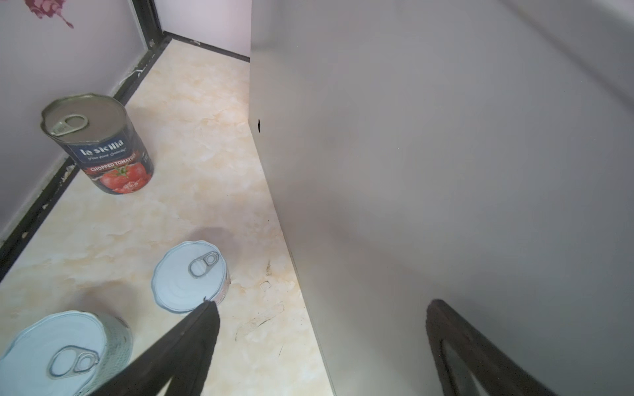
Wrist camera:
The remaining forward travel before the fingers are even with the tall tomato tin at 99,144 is 7 in.
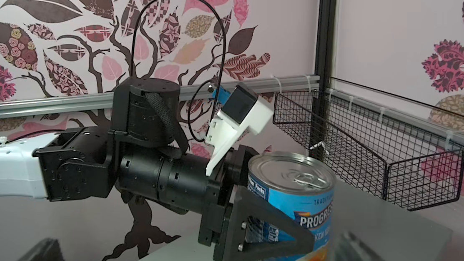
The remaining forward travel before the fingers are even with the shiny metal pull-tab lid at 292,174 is 6 in.
